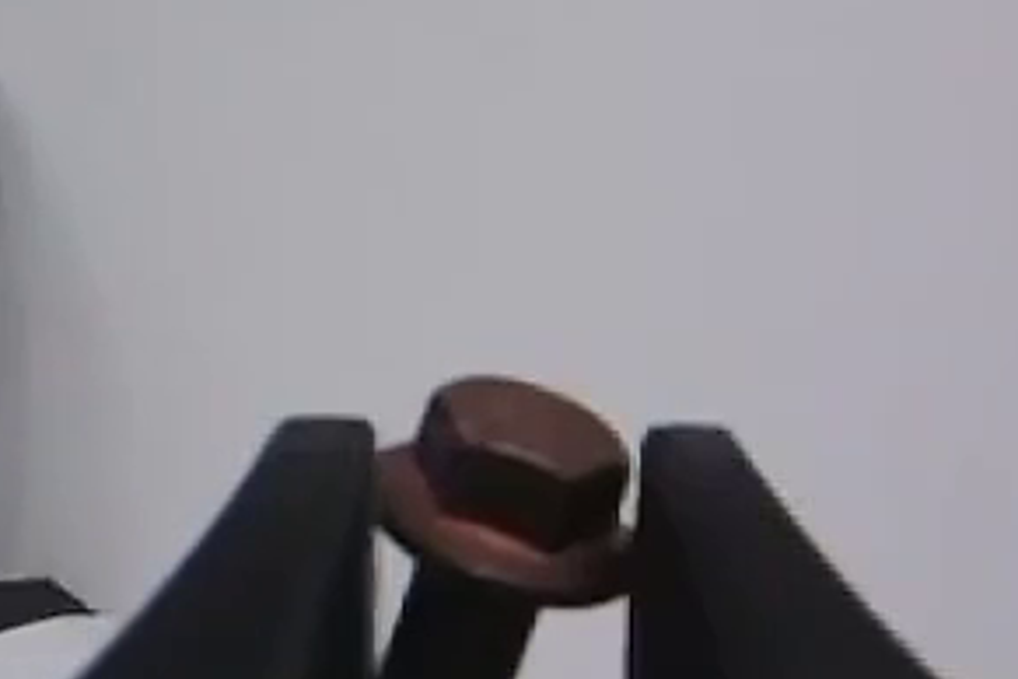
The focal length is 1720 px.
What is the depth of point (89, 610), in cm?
93.4
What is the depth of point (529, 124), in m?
0.861
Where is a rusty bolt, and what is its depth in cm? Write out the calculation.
Pixel: (505, 484)
Endpoints: (480, 575), (546, 391)
Span in the image = √((546 − 480)² + (575 − 391)²) = 195 px
Real span ≈ 1.4 cm
Distance = focal length × real span ÷ span in the image = 1720 × 1.4 ÷ 195 = 12.3 cm
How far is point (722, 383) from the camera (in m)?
0.811
